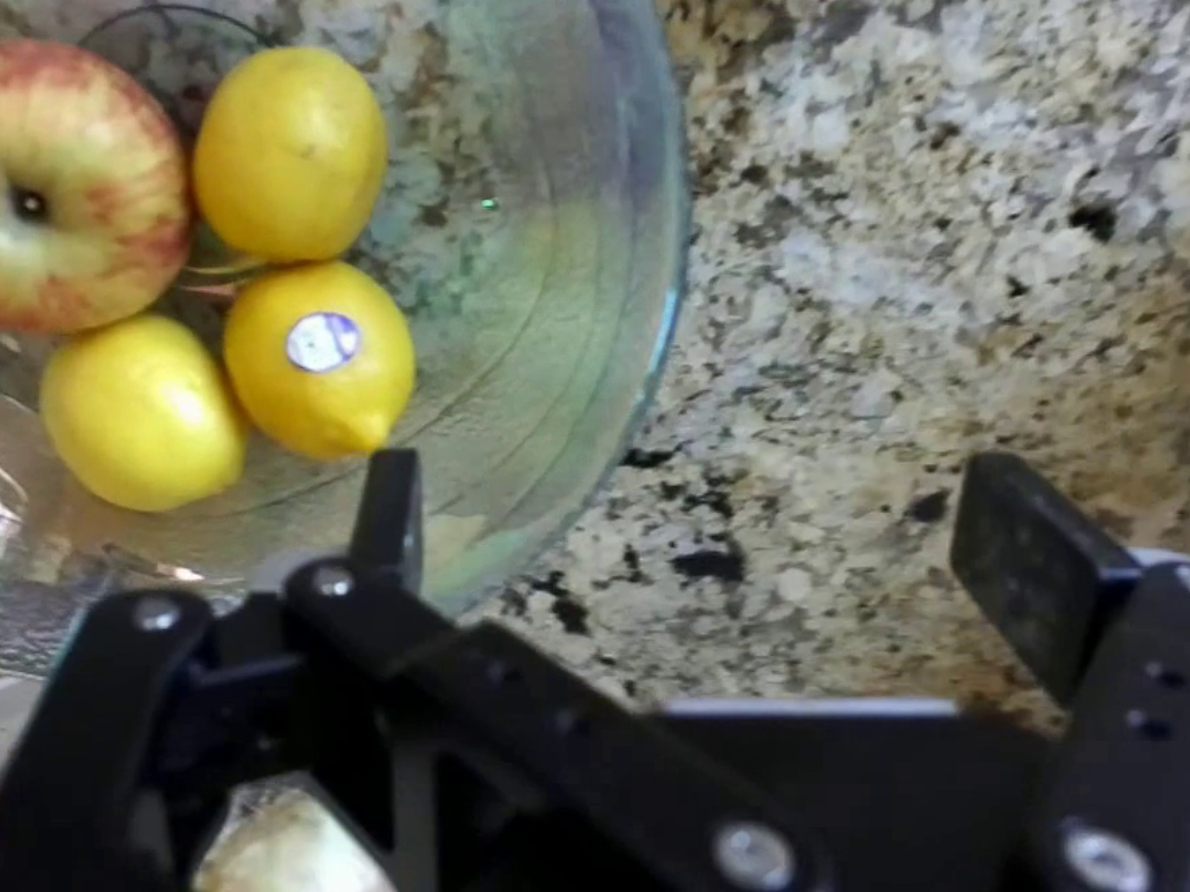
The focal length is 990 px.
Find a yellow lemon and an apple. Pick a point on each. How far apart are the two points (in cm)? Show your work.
Yellow lemon: pixel (290, 158), depth ≈ 27.2 cm
Apple: pixel (33, 185), depth ≈ 26.1 cm
Difference in the image plane ≈ 6.6 cm
Depth difference = 27.2 − 26.1 = 1.1 cm
Total distance = √(difference in the image plane² + depth difference²) = √(6.6² + 1.1²) = 6.7 cm
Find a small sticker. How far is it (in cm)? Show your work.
Pixel: (325, 333)
Edge pixels: (286, 342), (359, 342)
Apparent span = 359 − 286 = 73 px
Physical span ≈ 2.1 cm
Depth = focal length × physical span ÷ apparent span = 990 × 2.1 ÷ 73 = 28.5 cm
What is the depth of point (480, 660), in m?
0.093
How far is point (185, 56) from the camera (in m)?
0.315
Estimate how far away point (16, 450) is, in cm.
37.4
